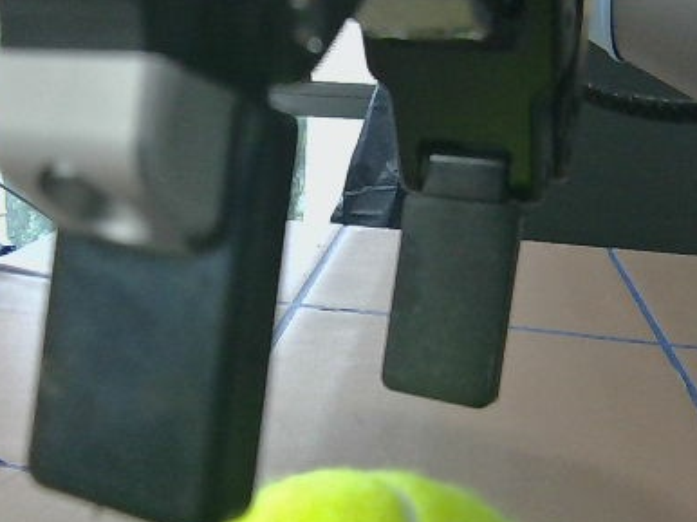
The estimated distance from the surface at column 260, row 277 to the surface at column 271, row 9 is 4 cm.
The estimated distance from the surface at column 687, row 320 to the surface at column 138, row 242 is 98 cm.
The estimated distance from the surface at column 573, row 432 to the surface at column 257, row 380 is 62 cm.
In this image, the depth of the surface at column 67, row 69 is roughly 10 cm.
The distance between the lens and the surface at column 260, row 277 is 12 cm.
The image puts the surface at column 687, row 320 at a depth of 99 cm.
